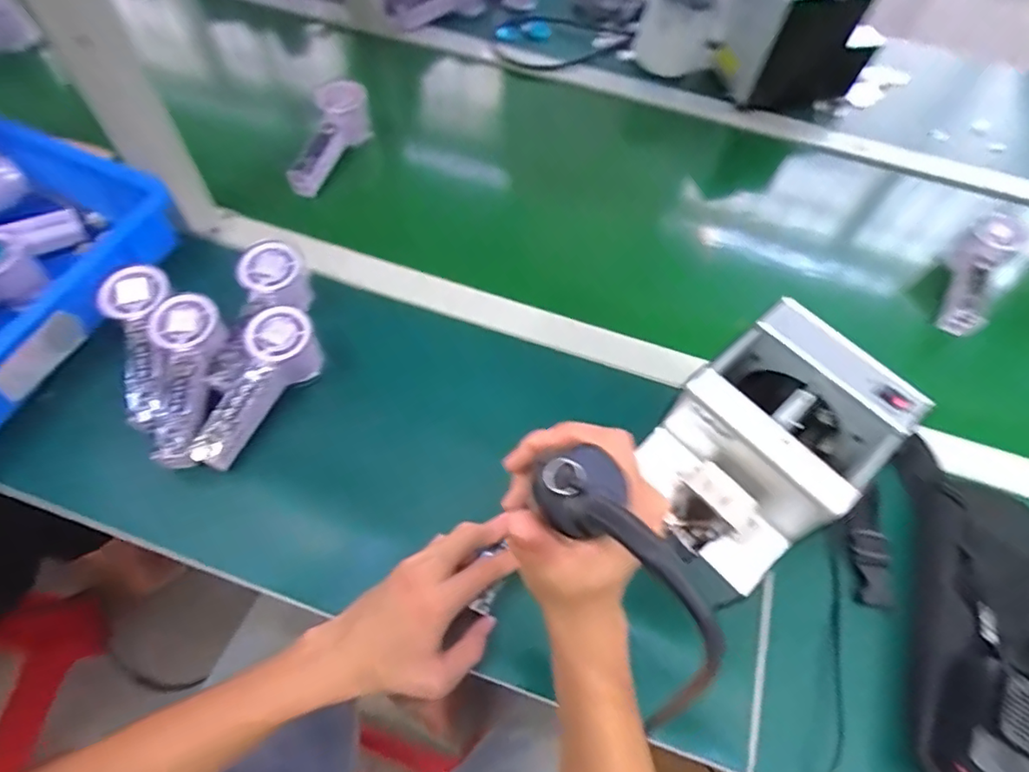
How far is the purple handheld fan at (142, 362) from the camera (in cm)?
49.9
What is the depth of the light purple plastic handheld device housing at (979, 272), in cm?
62.2
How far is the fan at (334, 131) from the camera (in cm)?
67.5
